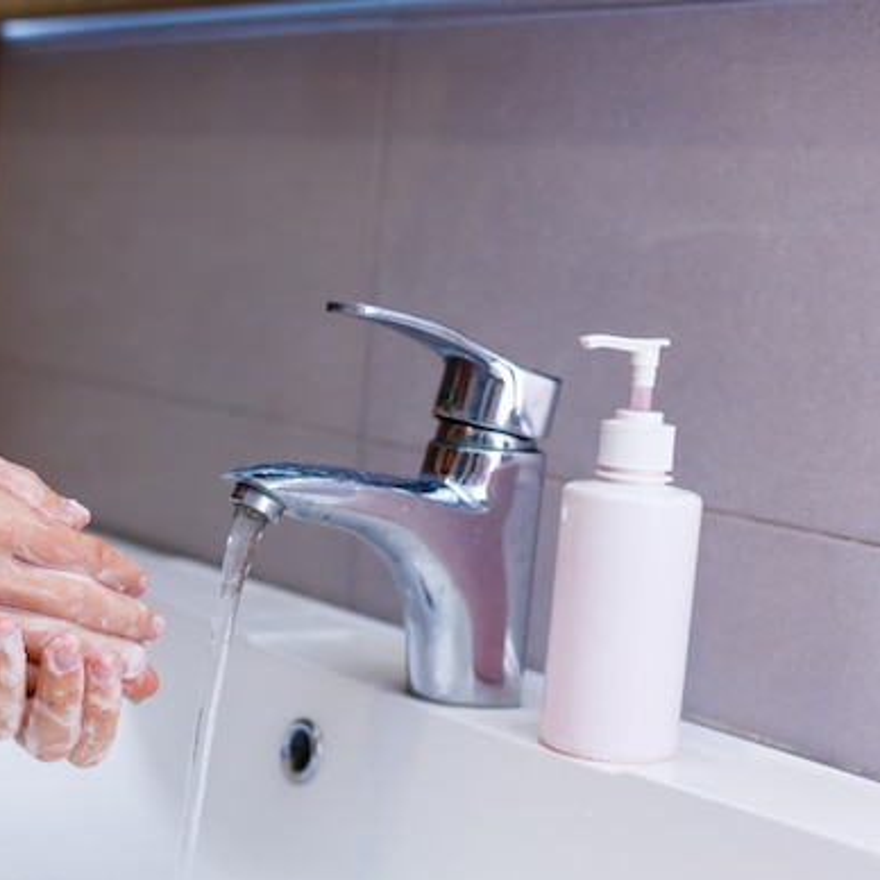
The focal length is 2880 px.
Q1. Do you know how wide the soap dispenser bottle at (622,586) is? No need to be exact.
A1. 5 centimeters.

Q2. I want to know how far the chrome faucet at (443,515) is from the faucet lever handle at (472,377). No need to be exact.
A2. 6 centimeters.

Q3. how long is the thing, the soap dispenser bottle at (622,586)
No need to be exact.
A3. 17 centimeters.

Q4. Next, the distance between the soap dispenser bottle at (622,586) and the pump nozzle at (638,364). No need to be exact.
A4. 9 centimeters.

